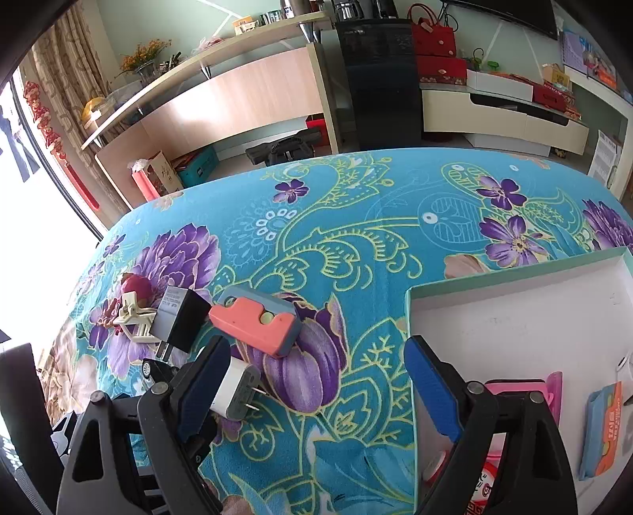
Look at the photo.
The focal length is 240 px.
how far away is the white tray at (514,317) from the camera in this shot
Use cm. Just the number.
13.1
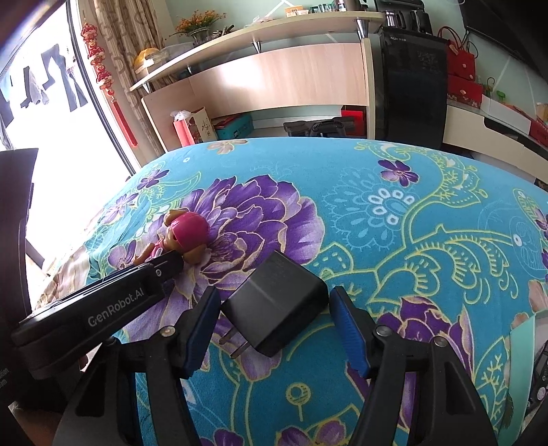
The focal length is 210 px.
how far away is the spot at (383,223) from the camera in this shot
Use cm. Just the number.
15.2
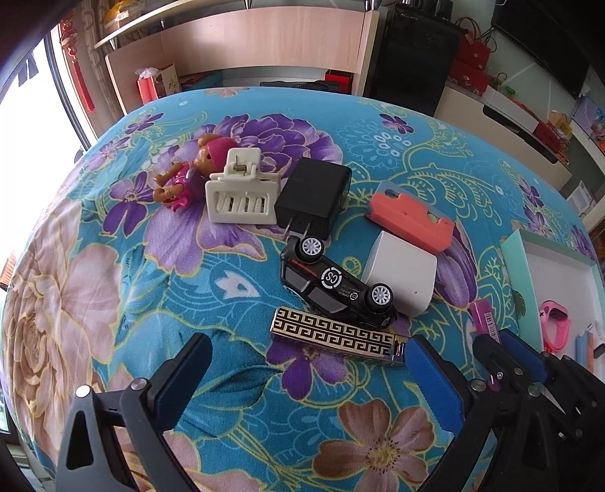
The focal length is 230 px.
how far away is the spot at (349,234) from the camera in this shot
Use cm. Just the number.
16.5
